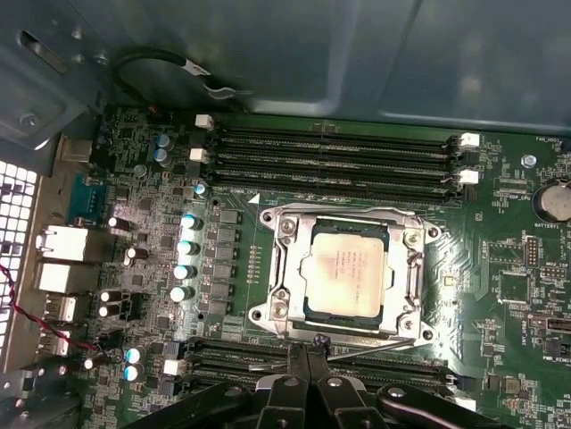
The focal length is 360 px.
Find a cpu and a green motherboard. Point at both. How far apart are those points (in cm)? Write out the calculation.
Cpu: at (346, 273), depth ≈ 19.5 cm
Green motherboard: at (500, 267), depth ≈ 19.7 cm
Gap in the image plane ≈ 8.7 cm
Depth gap = 19.7 - 19.5 = 0.2 cm
Distance = √(gap in the image plane² + depth gap²) = √(8.7² + 0.2²) = 8.7 cm
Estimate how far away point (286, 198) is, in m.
0.211
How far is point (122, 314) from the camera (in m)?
0.198
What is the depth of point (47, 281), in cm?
18.4
